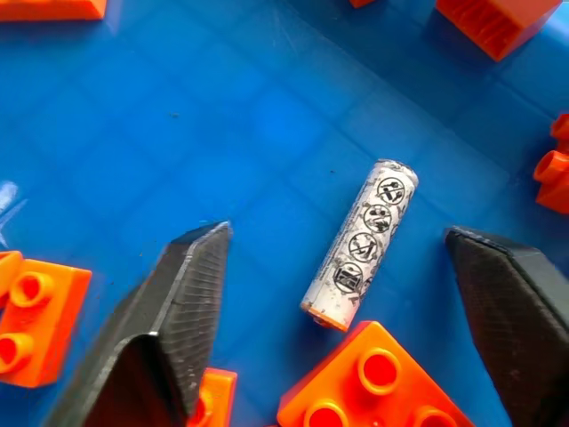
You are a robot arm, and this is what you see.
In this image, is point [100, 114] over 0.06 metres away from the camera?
Yes
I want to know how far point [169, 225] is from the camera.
0.113 metres
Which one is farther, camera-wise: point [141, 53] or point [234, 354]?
Point [141, 53]
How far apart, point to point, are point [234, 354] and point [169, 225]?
0.044 metres
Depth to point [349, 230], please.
0.096 metres
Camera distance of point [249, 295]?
0.106 metres
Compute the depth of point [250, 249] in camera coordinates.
0.110 metres
